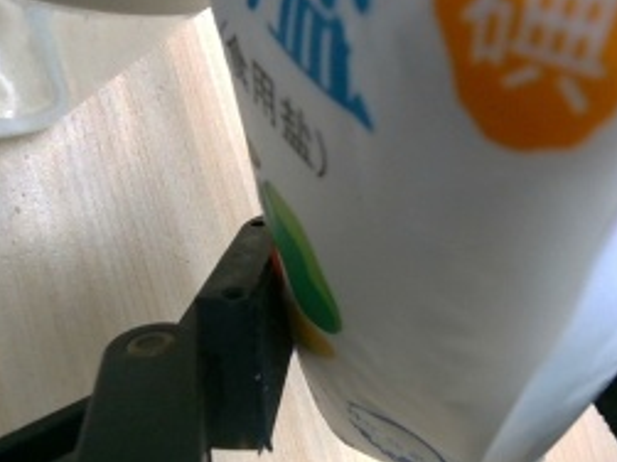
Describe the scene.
A white plastic packet with Chinese writing, including characters for edible salt, fills much of the view. It has an orange patch and a green shape printed on it, and a black gripper is beside it. Behind it is a pale wood-grain surface, with part of a clear, see-through object at the upper left.
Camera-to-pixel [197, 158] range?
18.2 centimetres.
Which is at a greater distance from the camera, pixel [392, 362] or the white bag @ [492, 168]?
Pixel [392, 362].
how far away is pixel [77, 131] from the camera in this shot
15.4 centimetres.
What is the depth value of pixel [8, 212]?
13.6 centimetres.
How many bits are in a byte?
Eight bits
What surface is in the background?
It's a light-coloured surface with a wood grain.
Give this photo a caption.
Packet of salt beside a black gripper
